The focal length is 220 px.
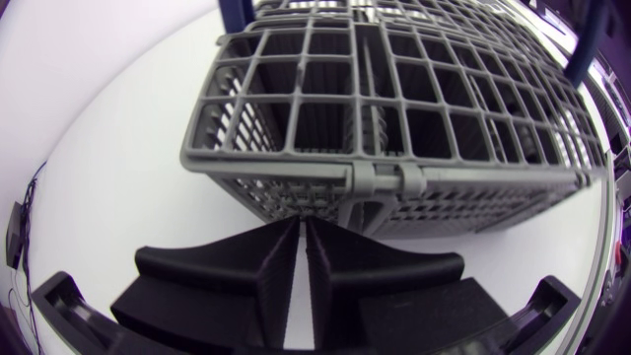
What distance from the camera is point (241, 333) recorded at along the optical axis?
0.029m

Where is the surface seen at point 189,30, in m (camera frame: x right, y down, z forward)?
(-0.255, -0.286, 0.380)

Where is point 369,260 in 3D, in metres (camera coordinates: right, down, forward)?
(0.015, 0.024, 0.048)

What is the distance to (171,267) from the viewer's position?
1.45 inches

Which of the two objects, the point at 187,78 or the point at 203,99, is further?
the point at 187,78

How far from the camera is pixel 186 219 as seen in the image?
0.177 meters

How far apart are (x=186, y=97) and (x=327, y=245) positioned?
0.278 meters

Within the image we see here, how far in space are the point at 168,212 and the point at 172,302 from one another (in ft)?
0.605

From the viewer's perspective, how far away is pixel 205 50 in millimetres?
314

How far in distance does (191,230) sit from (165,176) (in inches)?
2.88

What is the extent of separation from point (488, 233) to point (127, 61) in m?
0.694

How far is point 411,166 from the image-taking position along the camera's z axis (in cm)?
6.8

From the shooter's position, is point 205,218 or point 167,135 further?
point 167,135

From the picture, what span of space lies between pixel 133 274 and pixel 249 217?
5.75 inches

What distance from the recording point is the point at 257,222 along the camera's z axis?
0.170m

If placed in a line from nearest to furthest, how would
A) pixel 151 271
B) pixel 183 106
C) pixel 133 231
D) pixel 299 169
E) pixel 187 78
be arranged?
pixel 151 271 < pixel 299 169 < pixel 133 231 < pixel 183 106 < pixel 187 78

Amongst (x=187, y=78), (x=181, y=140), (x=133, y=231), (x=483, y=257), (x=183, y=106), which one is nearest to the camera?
(x=483, y=257)

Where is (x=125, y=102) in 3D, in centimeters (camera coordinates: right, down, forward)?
(-31.8, -10.4, 28.9)

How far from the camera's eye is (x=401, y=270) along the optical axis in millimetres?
38

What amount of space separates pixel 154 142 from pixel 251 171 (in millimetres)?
232

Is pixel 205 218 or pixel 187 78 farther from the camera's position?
pixel 187 78

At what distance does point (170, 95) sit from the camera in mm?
269

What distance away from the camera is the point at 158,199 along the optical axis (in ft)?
0.623
